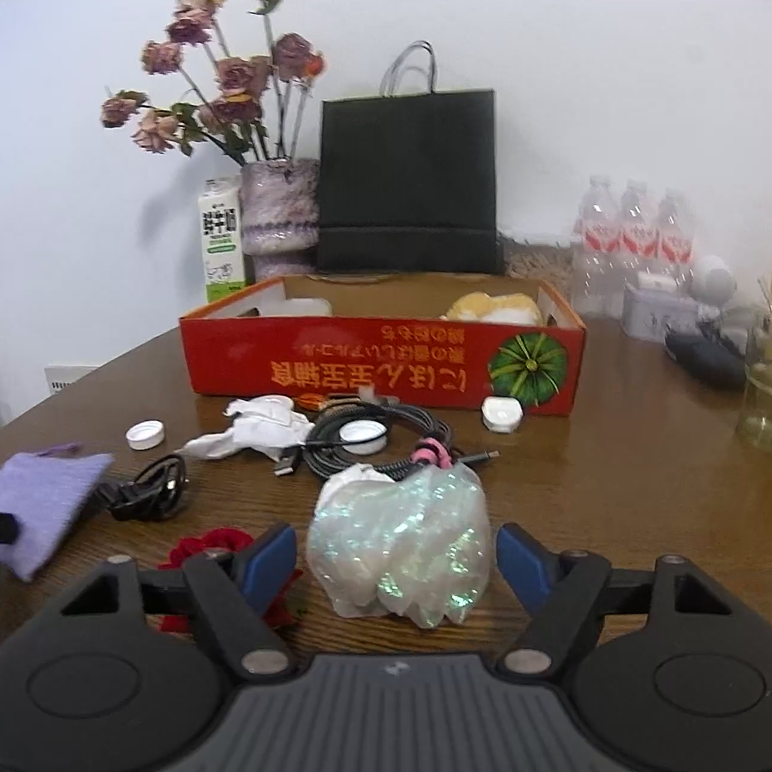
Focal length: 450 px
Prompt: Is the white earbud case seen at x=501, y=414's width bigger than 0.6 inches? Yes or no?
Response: Yes

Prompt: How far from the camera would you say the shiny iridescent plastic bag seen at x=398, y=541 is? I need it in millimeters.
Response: 144 millimeters

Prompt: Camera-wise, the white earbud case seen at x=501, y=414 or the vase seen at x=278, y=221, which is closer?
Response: The white earbud case

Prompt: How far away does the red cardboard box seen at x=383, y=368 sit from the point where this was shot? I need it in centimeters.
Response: 33.1 centimeters

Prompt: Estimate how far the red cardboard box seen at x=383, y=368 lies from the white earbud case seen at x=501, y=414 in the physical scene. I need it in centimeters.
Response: 9.3 centimeters

